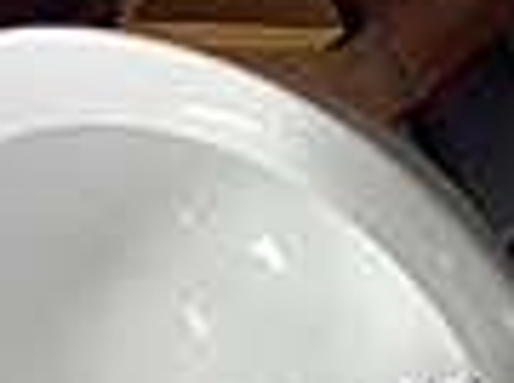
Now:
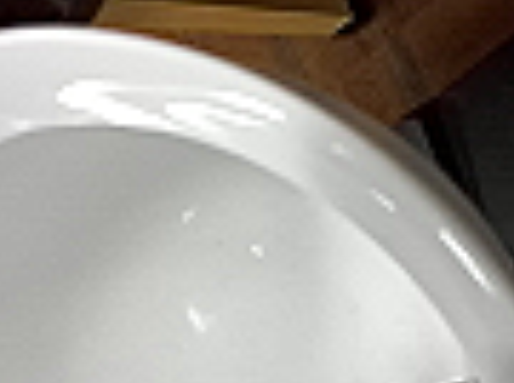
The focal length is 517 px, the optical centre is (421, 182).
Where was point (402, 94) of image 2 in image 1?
[393, 99]
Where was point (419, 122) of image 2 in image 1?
[408, 127]
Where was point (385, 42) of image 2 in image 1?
[375, 52]
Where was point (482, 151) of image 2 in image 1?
[465, 148]
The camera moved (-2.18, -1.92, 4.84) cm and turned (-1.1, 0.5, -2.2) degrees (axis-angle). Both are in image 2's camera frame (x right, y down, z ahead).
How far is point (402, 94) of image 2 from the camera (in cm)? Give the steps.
In image 1: (393, 99)
Lens distortion: small
Corrected for the turn = (393, 99) rotated by (1.1, -0.5, 2.2) degrees = (392, 88)
Parallax in x = 392 - 402 = -10 px
Pixels from centre = 392 - 421 = -29 px
Depth = (focal length * move right - pixels from centre * move ahead) / parallax = (517 * (-2.18) - (-29) * 4.84) / (-10) = (-1127.06 - (-140.36)) / (-10) = -986.7 / (-10) = 98.7 cm
